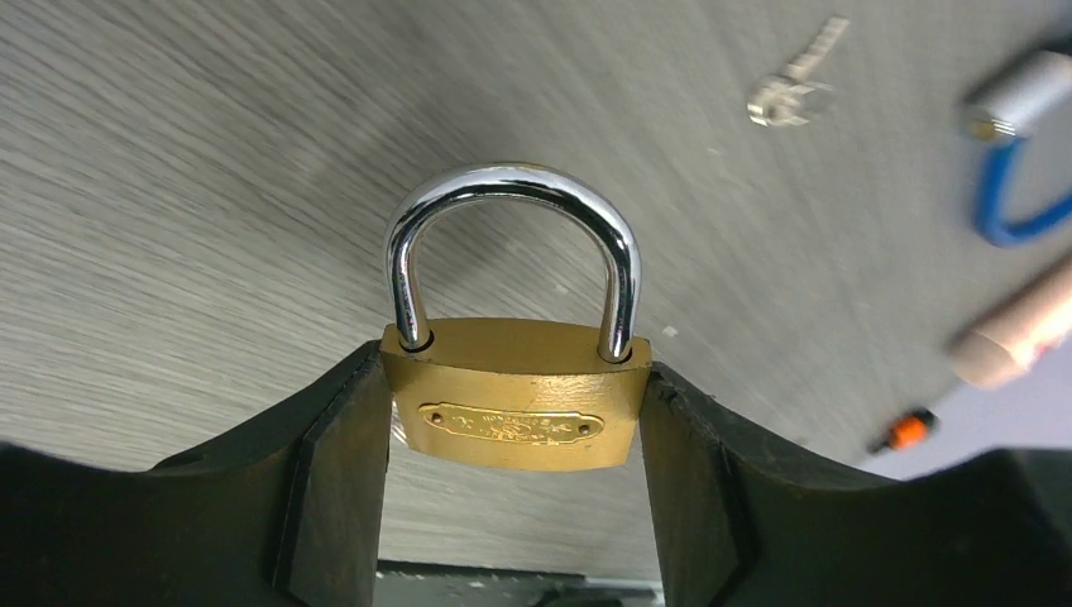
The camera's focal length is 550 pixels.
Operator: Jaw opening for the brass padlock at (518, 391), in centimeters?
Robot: 5.6 centimetres wide.
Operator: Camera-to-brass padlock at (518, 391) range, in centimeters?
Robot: Looks like 13.2 centimetres.
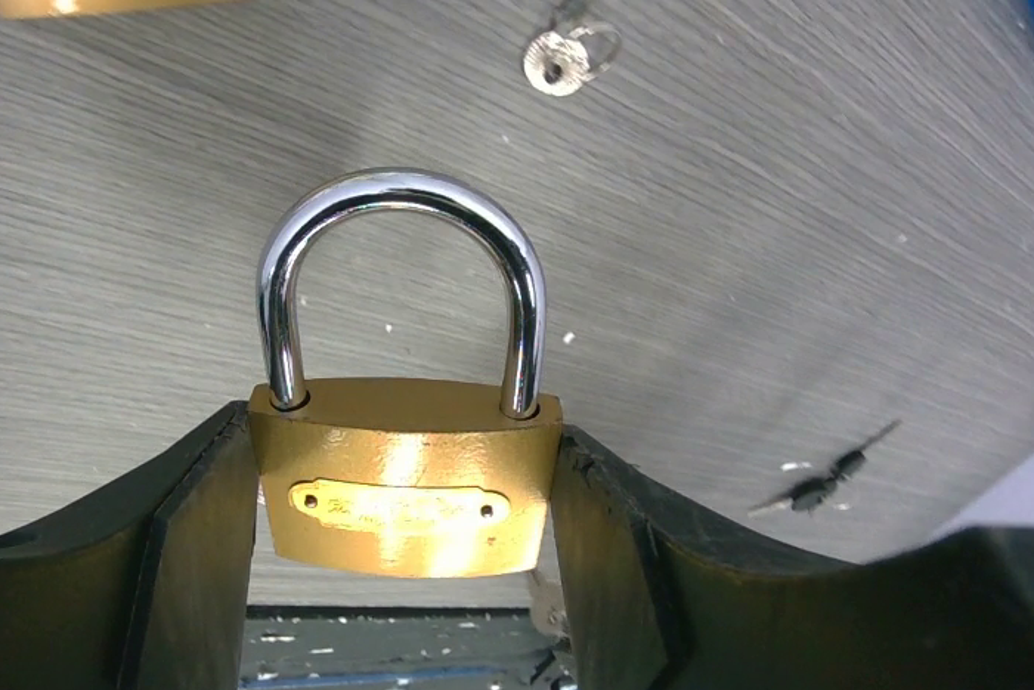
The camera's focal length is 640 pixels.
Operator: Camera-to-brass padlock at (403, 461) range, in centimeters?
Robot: Looks like 13.4 centimetres.
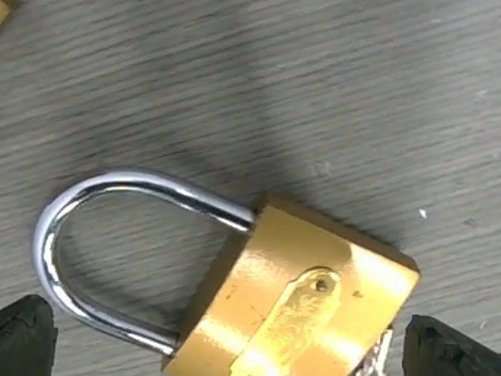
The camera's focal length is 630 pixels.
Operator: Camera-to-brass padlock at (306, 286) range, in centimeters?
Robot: Looks like 17.1 centimetres.
